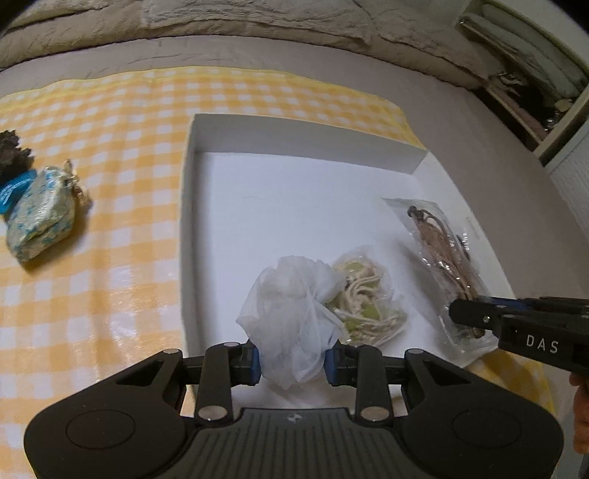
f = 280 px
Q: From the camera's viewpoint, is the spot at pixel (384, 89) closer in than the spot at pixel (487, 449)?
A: No.
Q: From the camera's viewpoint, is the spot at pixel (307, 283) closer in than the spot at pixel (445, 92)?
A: Yes.
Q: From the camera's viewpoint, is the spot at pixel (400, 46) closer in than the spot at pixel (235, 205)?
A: No.
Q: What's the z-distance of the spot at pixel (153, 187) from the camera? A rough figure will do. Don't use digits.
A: Two hundred thirty-one millimetres.
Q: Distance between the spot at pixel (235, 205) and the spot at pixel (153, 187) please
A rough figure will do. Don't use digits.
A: Eighty-five millimetres.
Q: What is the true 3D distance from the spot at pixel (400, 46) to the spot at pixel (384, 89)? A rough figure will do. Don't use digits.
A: Four hundred three millimetres.
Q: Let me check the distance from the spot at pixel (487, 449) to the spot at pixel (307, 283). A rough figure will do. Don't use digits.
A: One hundred ten millimetres.
